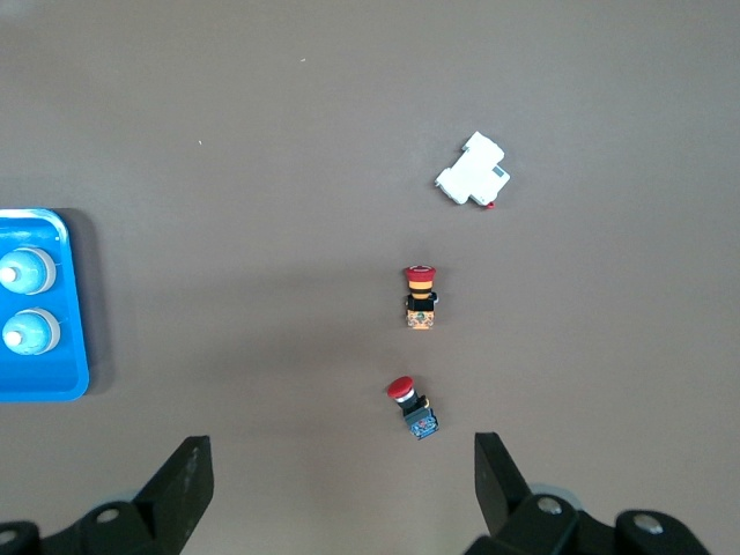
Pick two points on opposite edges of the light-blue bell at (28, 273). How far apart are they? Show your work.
True span ≈ 6.1 cm
Opposite edges: (28, 248), (28, 294)
Span in pixels = 294 - 248 = 46 px
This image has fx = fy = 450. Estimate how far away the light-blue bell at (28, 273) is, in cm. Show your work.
Distance = focal length * true span / span in pixels = 450 * 6.1 / 46 = 59.7 cm
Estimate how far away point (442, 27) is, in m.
0.533
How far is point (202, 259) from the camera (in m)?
0.598
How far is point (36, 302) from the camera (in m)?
0.620
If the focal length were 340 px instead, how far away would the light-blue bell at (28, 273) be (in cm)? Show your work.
Distance = focal length * true span / span in pixels = 340 * 6.1 / 46 = 45.1 cm
